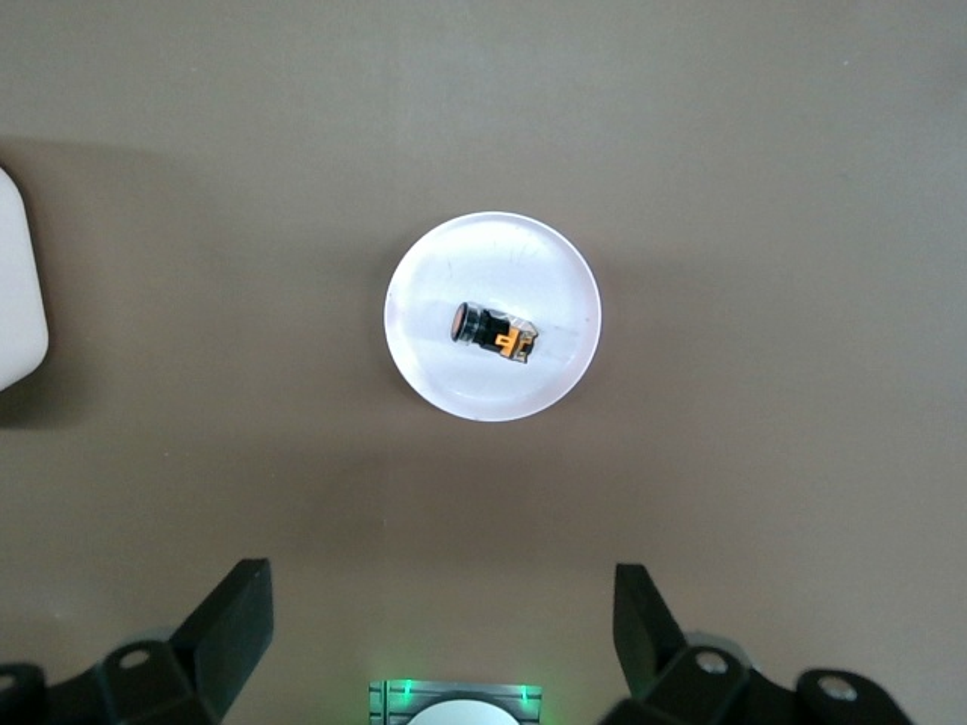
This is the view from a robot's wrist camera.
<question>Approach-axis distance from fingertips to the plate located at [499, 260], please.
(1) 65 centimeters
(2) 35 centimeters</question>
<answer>2</answer>
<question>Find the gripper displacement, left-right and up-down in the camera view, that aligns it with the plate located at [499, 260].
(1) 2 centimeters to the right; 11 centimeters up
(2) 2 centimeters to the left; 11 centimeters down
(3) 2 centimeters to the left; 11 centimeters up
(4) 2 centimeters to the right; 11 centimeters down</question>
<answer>1</answer>
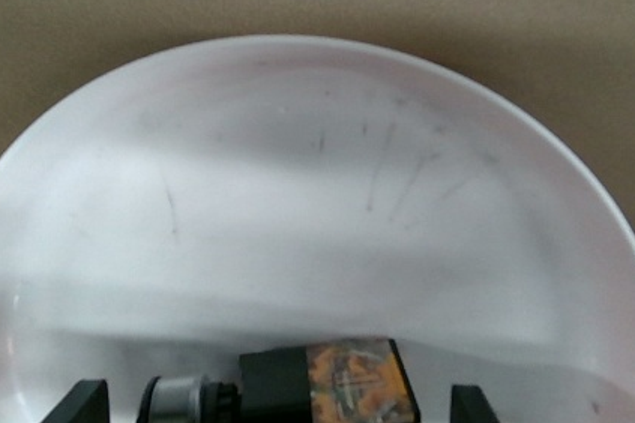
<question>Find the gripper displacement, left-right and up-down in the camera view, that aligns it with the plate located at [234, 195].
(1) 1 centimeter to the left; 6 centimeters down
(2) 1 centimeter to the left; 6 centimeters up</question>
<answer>2</answer>
